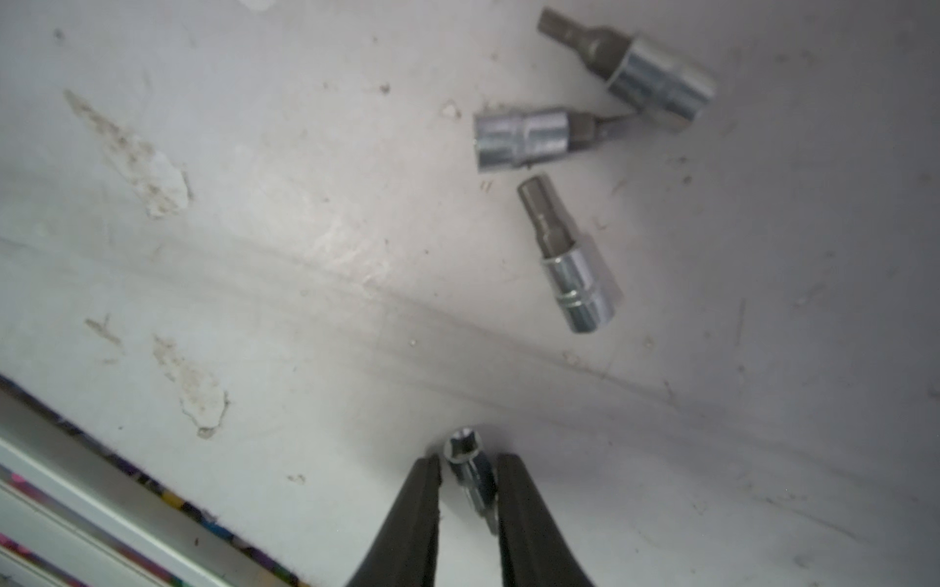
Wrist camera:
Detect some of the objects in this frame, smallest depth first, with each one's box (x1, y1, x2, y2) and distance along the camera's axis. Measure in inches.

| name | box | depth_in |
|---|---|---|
| silver bit socket | [537, 8, 717, 130] | 2.4 |
| silver bit socket | [474, 108, 626, 172] | 2.5 |
| silver bit socket | [517, 176, 614, 333] | 2.9 |
| silver bit socket | [443, 427, 498, 535] | 3.7 |

